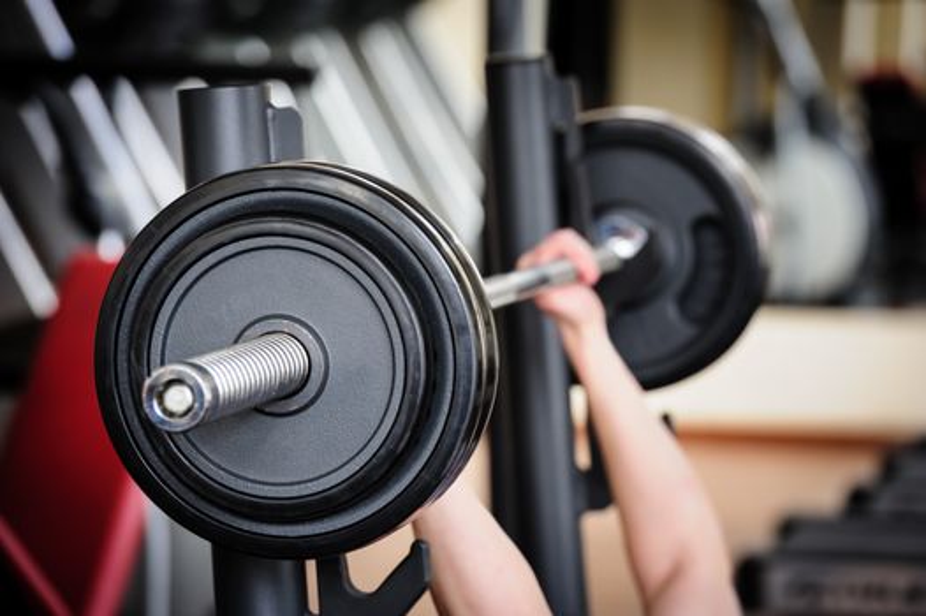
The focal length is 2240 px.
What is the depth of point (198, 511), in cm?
208.9
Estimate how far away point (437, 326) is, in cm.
204.0
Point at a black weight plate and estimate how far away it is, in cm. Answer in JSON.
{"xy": [358, 326], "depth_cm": 208.3}
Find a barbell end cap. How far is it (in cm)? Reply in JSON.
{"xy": [176, 396], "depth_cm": 190.1}
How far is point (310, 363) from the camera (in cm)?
207.6
